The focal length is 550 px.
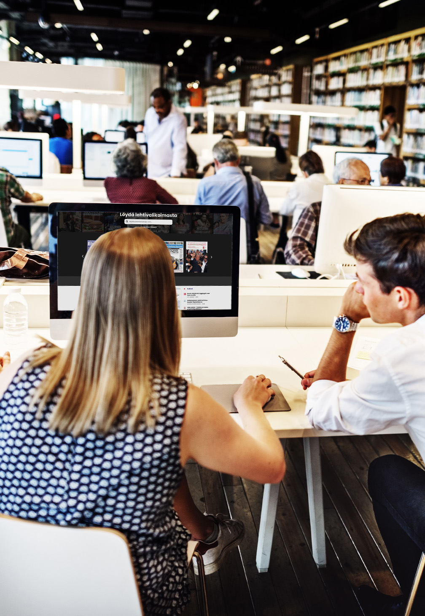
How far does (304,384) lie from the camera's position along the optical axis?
1630 mm

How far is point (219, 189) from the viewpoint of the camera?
4.04 metres

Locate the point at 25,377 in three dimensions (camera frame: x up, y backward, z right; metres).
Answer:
(-0.12, -0.95, -0.32)

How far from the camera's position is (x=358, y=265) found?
1.40 m

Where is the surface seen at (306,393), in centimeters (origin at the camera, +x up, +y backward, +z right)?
(-25, -164, 28)

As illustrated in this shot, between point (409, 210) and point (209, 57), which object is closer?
point (409, 210)

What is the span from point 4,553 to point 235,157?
11.7 feet

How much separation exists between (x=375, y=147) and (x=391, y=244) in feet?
22.1

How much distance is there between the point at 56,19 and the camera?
1324 cm

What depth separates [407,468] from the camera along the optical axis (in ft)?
4.90

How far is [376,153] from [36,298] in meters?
4.58

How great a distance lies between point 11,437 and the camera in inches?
36.7

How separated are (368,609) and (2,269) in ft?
5.54

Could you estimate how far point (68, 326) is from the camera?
5.49ft

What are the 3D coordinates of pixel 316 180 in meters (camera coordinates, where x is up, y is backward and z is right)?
(0.98, -4.26, 0.80)

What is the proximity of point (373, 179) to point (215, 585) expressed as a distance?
16.1ft

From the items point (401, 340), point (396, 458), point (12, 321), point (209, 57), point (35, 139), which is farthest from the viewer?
point (209, 57)

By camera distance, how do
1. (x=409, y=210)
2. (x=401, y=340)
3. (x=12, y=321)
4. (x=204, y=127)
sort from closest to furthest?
(x=401, y=340) < (x=12, y=321) < (x=409, y=210) < (x=204, y=127)

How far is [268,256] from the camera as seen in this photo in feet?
20.2

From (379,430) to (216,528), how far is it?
54 cm

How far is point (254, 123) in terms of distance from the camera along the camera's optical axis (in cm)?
1548

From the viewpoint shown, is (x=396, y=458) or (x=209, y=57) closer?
(x=396, y=458)

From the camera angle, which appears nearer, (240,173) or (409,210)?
(409,210)
